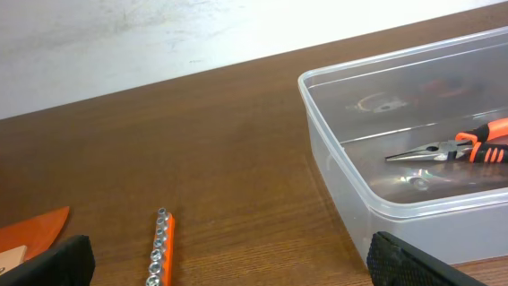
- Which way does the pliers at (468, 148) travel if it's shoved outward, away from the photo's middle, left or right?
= right
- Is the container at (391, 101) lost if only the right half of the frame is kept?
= no
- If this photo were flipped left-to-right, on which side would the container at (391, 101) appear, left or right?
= left
